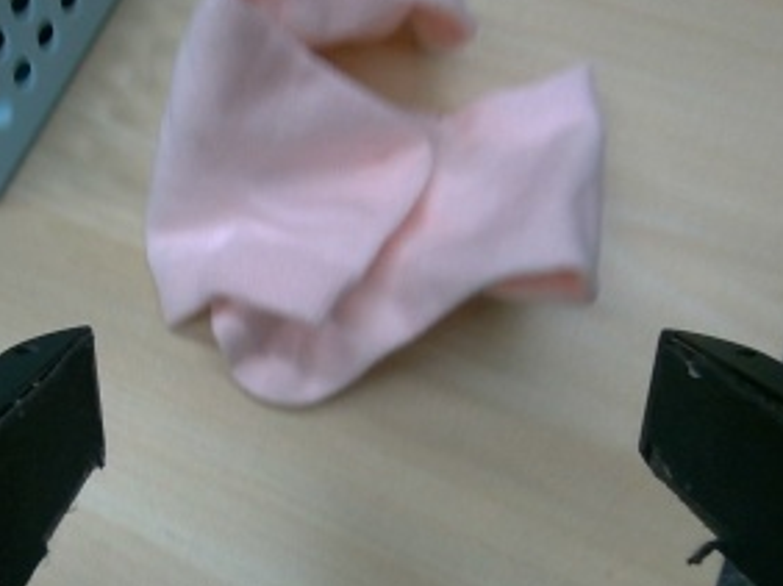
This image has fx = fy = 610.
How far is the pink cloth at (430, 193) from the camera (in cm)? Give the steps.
True size ≈ 14.5 cm
Edge pixels: (154, 193), (598, 193)
Size in the image = 598 - 154 = 444 px
Distance from the camera = focal length × true size / size in the image = 610 × 14.5 / 444 = 19.9 cm
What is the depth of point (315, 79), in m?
0.21
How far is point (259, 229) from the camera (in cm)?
19.8
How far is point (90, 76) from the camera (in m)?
0.22
